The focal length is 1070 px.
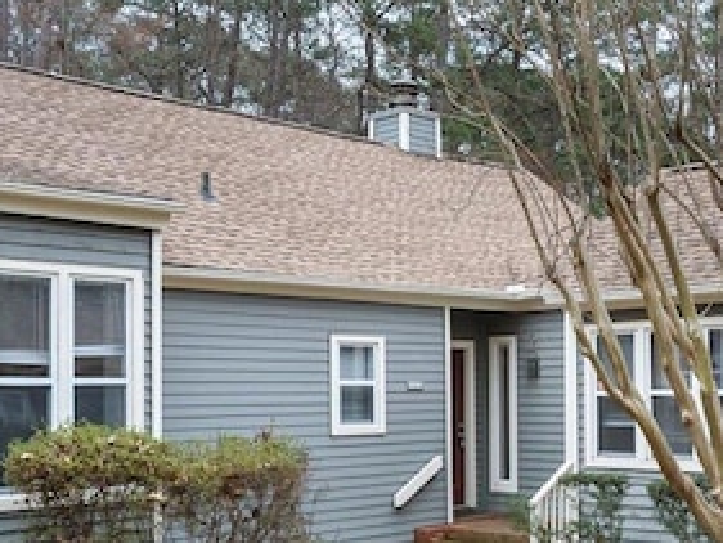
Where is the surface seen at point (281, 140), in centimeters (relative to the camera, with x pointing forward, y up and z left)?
(1540, 178, 106)

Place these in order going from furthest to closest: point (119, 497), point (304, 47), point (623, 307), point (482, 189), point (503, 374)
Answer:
point (304, 47) → point (482, 189) → point (503, 374) → point (623, 307) → point (119, 497)

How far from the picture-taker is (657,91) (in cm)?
560

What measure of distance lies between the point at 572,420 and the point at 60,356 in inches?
202

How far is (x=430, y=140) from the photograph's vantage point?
17.8 m

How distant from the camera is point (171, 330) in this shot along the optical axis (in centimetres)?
1056

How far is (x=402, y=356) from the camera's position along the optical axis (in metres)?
12.4

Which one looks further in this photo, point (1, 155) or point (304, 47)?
point (304, 47)

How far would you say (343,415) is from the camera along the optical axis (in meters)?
11.9

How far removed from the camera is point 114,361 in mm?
9459

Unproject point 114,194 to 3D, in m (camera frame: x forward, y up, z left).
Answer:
(9.36, 0.61, 2.00)

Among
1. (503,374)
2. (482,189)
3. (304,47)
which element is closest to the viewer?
(503,374)

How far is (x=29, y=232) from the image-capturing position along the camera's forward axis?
906 centimetres

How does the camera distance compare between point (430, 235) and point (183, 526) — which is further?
point (430, 235)

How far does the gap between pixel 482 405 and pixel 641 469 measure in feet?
10.3

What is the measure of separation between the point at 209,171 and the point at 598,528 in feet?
20.7

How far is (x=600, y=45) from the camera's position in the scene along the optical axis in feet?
23.9

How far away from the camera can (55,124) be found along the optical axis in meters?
12.6

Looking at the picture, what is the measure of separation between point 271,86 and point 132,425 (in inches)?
607

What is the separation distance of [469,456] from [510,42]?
7.99 meters

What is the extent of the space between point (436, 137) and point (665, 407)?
8244mm

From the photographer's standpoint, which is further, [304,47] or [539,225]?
[304,47]

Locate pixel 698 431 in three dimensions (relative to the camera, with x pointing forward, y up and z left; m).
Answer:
(5.74, -0.88, -1.87)
